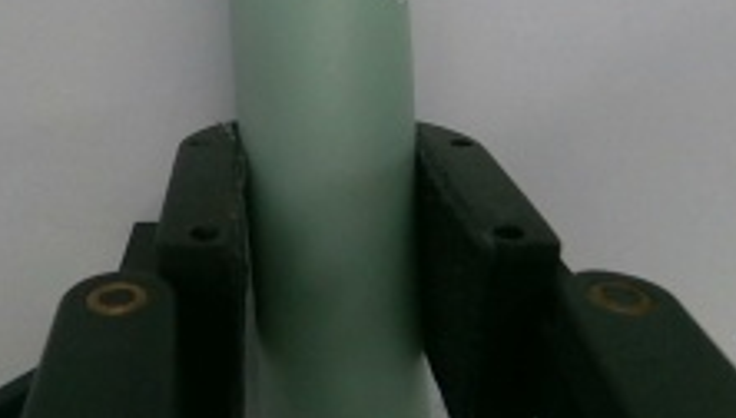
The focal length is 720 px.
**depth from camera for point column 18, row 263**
Looks like 10.5 centimeters.

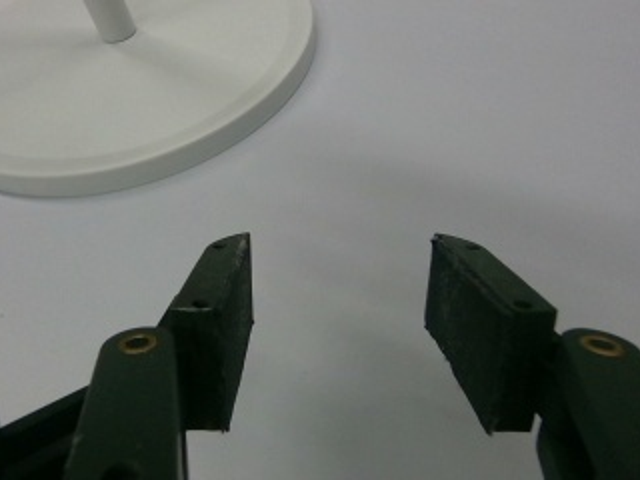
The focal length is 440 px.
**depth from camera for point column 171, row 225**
Looks like 16.4 centimeters.

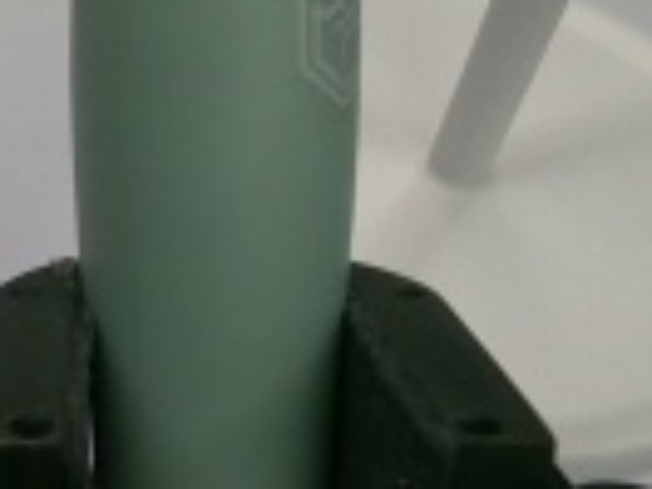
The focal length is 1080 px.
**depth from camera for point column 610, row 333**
Looks like 32.0 centimeters.

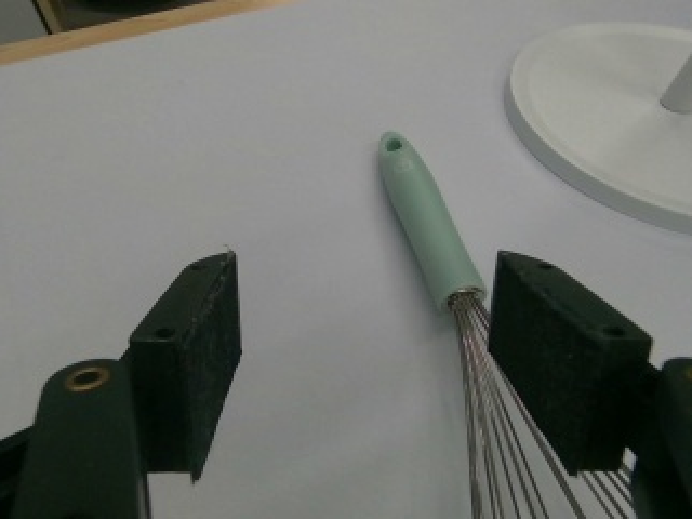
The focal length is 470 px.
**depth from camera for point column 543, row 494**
Looks like 17.6 centimeters.

